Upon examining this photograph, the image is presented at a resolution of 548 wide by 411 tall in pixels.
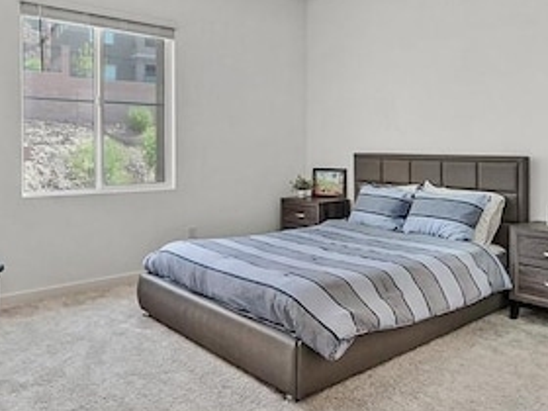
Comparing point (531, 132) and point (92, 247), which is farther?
point (92, 247)

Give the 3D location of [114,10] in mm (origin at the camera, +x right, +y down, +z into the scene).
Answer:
(-1320, -1656, 4555)

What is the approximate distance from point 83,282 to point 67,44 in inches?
77.4

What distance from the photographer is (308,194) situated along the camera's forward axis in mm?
5718

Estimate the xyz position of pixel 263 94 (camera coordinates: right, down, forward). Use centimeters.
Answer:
(-9, -118, 562)

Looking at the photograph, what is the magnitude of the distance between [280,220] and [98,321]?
2.43m

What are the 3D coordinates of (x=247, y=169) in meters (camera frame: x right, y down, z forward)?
(-0.25, -0.39, 5.58)

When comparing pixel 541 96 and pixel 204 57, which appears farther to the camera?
pixel 204 57

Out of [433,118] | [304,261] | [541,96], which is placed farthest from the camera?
[433,118]

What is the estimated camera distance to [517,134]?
4014 millimetres

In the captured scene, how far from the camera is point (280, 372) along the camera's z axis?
105 inches

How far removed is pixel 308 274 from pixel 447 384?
89 centimetres

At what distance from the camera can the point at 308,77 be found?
5.93 meters

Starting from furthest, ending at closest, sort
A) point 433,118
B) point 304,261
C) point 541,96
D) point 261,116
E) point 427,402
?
point 261,116 > point 433,118 > point 541,96 > point 304,261 > point 427,402

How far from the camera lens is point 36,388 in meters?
2.89

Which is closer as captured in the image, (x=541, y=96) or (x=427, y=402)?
(x=427, y=402)

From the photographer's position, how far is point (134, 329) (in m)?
3.67

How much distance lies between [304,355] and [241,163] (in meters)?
3.18

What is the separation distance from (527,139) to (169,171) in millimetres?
3155

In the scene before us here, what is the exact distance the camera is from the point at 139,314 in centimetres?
399

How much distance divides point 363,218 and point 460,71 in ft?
4.93

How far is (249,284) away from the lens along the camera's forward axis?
292 cm

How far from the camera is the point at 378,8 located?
5.02 metres
